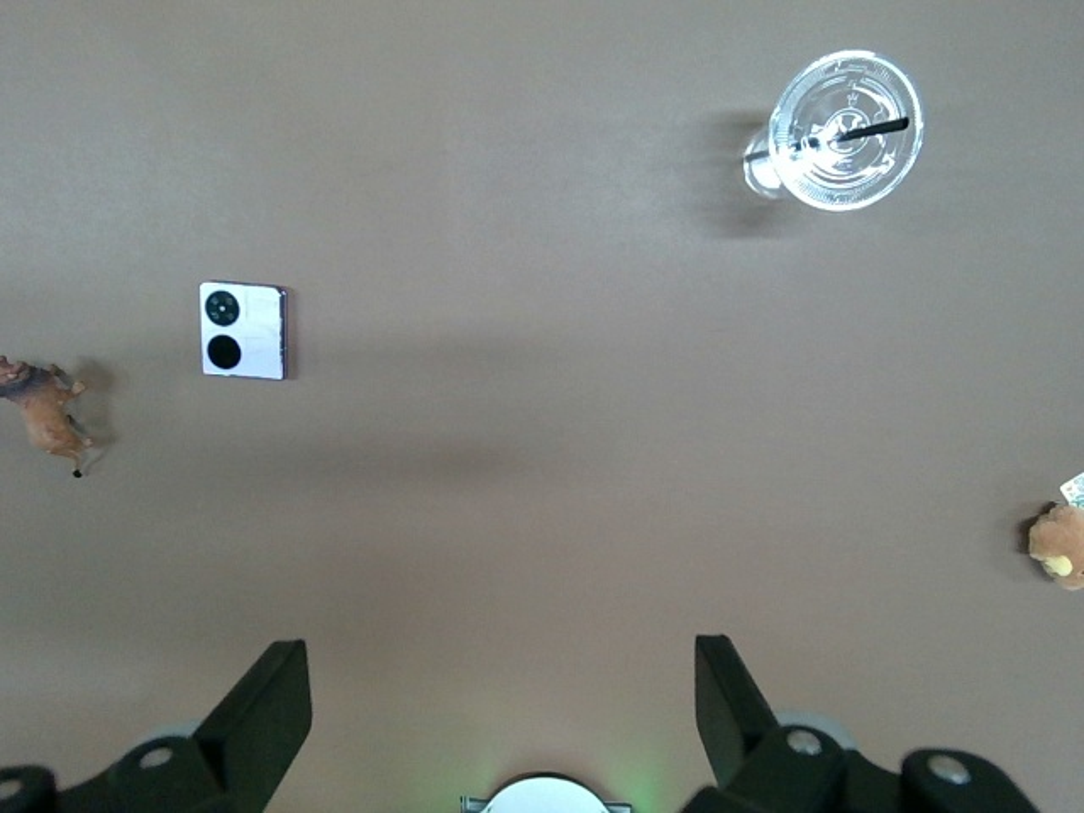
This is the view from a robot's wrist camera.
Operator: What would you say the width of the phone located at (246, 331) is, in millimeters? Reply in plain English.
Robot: A gripper closing on the phone located at (246, 331) needs an opening of about 81 mm.
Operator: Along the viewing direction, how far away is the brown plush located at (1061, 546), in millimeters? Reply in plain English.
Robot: The depth of the brown plush located at (1061, 546) is 592 mm.
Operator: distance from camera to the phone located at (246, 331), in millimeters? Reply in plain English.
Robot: The depth of the phone located at (246, 331) is 596 mm.
